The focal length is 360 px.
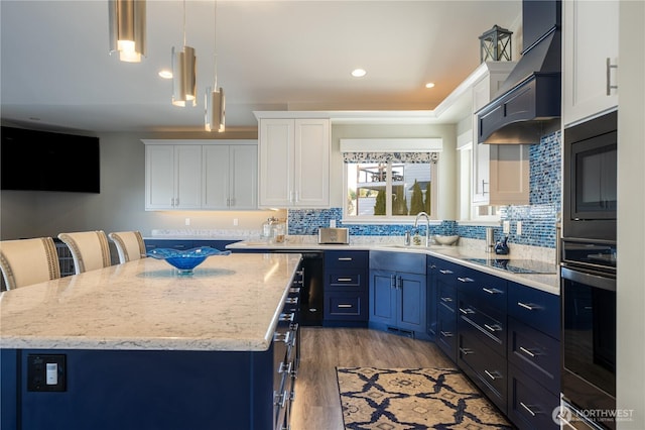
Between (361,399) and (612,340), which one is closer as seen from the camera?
(612,340)

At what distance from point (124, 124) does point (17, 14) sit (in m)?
2.92

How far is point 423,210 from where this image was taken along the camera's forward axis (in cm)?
457

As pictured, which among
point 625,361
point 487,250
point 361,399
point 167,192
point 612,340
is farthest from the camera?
point 167,192

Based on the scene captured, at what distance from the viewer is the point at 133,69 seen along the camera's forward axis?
12.2 feet

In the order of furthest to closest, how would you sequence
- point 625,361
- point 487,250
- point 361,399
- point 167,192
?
point 167,192 > point 487,250 > point 361,399 > point 625,361

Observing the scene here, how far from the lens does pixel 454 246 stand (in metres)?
4.16

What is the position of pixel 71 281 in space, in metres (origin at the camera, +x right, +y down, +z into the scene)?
(-1.11, 0.29, 1.60)

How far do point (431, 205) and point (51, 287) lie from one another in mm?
3960

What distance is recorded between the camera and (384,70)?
3668 millimetres

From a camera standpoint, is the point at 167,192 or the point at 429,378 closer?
the point at 429,378

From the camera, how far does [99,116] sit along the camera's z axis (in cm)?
515

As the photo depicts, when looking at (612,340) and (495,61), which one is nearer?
(612,340)

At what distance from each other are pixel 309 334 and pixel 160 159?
361cm

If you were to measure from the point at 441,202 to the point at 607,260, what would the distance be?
3.28 m

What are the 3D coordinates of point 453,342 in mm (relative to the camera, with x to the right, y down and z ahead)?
(1005, 982, 2795)

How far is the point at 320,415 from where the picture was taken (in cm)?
214

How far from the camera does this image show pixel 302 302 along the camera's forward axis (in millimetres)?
3932

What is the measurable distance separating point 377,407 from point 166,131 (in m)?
5.30

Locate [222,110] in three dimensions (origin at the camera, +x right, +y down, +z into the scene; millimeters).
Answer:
(-631, -656, 2283)

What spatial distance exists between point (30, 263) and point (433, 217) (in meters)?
3.92

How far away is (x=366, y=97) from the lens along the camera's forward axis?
14.6 ft

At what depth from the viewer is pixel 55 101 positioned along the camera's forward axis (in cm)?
464
